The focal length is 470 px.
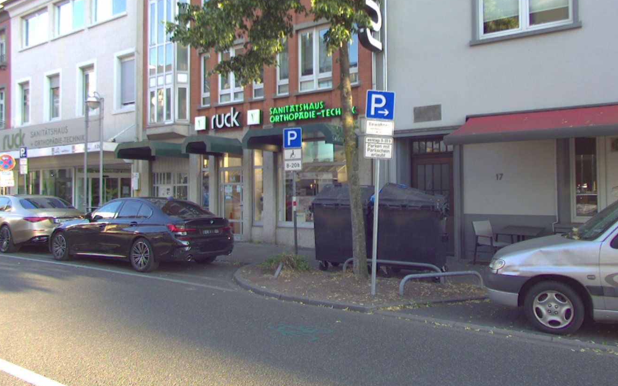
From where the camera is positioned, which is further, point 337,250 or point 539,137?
point 337,250

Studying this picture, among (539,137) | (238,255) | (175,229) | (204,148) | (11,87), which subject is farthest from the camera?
(11,87)

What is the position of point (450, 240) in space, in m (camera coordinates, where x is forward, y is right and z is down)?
(8.14, 2.46, 0.80)

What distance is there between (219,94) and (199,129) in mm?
1194

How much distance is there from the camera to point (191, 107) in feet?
47.9

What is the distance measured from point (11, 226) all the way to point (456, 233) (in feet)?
35.4

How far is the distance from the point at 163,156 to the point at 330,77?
18.3 ft

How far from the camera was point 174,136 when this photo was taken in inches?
583

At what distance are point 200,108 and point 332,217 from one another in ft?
24.2

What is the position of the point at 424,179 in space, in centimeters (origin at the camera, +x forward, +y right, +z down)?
(1091, 270, -31)

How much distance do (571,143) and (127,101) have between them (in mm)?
14291

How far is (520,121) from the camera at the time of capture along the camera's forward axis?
28.1 ft

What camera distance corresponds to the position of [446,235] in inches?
317

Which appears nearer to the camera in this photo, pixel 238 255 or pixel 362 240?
pixel 362 240

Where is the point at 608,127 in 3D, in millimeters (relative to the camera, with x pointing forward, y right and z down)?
(7009, 4518, -957)

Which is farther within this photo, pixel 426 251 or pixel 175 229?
pixel 175 229

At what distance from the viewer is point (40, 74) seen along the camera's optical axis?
19904mm

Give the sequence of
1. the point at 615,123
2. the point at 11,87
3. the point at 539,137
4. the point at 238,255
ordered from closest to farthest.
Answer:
the point at 615,123 → the point at 539,137 → the point at 238,255 → the point at 11,87

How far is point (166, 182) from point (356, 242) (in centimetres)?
900

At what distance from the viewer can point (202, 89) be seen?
14.6 meters

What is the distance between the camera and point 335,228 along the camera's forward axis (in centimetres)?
878

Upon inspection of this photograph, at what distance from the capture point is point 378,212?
327 inches

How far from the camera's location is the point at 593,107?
8.56 meters
